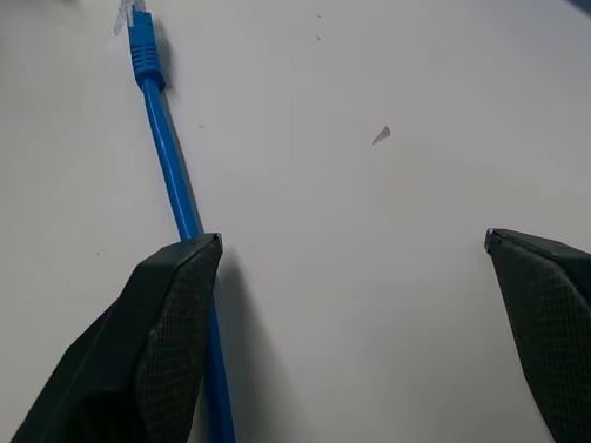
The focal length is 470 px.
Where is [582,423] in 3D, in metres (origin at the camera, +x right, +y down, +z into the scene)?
(0.042, 0.030, 0.067)

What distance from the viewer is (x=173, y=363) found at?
0.071 metres

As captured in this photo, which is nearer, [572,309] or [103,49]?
[572,309]

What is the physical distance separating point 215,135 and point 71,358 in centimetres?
7.5

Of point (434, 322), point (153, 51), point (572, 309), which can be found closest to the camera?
point (572, 309)

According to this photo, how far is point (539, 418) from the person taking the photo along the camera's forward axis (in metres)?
0.086

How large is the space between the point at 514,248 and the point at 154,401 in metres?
0.068

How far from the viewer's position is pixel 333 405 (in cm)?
9.1

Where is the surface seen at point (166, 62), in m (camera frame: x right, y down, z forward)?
(-0.040, -0.049, 0.143)

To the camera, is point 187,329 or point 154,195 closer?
point 187,329

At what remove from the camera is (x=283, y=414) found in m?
0.091

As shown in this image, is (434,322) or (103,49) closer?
(434,322)

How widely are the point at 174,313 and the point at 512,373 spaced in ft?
0.216

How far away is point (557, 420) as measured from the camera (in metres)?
0.074

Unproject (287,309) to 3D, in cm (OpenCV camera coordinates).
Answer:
(-0.2, 1.9, 10.1)

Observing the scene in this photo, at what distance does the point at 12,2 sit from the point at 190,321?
16.1 cm

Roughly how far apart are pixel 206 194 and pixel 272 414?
0.177ft

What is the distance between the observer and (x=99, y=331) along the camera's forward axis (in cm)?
6.6

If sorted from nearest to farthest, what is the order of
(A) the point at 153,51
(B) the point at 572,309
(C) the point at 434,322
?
(B) the point at 572,309 < (C) the point at 434,322 < (A) the point at 153,51

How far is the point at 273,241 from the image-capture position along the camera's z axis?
10.9 cm

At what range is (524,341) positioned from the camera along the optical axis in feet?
0.276

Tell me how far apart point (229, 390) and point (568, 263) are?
0.066m

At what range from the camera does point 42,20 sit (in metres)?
0.163
